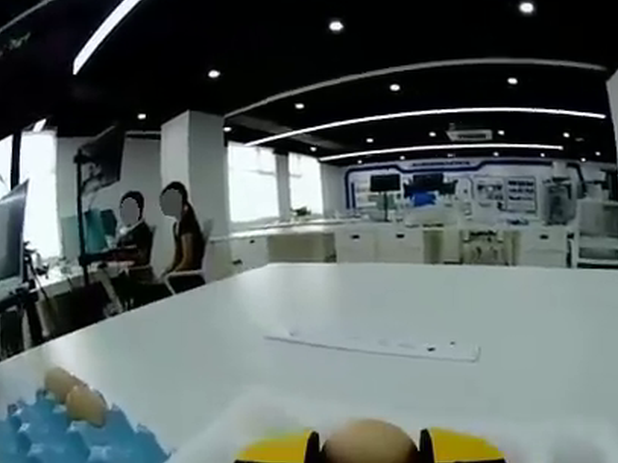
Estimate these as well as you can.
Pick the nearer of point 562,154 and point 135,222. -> point 135,222
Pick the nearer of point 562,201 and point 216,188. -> point 562,201
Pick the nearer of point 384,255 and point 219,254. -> point 384,255
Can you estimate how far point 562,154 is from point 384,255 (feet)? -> ~16.1 feet
